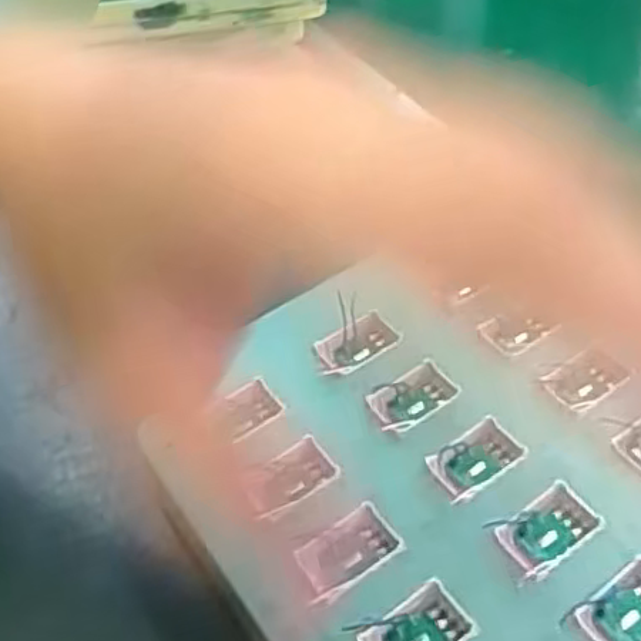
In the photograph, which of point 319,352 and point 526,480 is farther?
point 319,352

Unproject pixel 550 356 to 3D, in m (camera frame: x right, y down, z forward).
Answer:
(0.085, 0.013, 0.319)

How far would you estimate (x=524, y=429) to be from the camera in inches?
11.86

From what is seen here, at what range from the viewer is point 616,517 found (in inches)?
11.00

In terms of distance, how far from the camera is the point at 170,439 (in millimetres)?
300

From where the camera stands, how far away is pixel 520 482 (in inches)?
11.32

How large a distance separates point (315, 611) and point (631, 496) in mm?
109

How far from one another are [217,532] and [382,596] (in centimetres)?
5.7

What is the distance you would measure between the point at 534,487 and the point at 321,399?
79 millimetres

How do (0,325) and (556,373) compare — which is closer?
(556,373)

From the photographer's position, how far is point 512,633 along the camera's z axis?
25.6 cm

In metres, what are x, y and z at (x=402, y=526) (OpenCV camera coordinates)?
(0.026, 0.065, 0.280)

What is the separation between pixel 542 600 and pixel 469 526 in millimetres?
30

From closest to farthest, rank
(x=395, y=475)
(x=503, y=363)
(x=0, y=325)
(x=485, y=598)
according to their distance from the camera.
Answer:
(x=485, y=598)
(x=395, y=475)
(x=503, y=363)
(x=0, y=325)

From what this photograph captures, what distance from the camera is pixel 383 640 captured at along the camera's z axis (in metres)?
0.264

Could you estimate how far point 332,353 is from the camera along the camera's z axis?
33.6 centimetres

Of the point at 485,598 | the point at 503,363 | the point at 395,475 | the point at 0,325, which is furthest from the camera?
the point at 0,325

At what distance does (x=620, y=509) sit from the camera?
28.1 cm

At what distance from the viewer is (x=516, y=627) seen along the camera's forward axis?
25.7cm

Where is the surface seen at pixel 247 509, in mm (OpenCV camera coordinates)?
(-25, 62, 289)

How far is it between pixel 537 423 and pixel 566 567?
52 mm

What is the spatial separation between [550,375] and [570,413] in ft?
0.054
